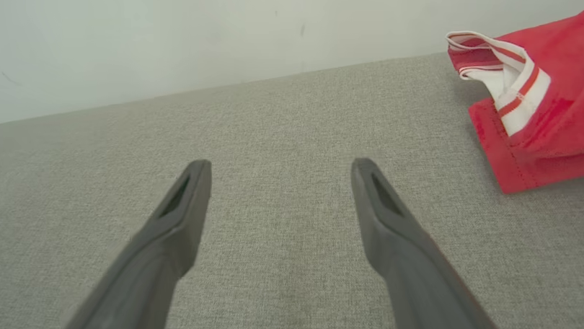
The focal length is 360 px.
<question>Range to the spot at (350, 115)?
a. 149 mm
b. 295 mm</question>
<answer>b</answer>
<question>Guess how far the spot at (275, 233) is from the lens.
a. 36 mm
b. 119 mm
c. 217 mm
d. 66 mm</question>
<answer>c</answer>
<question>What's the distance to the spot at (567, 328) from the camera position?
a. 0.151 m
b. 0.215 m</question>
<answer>a</answer>
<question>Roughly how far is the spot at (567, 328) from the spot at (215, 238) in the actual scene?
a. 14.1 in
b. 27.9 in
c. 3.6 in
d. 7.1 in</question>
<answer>d</answer>
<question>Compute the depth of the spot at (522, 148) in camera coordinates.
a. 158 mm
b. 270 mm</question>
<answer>a</answer>
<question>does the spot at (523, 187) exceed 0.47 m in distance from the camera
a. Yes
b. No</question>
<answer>b</answer>
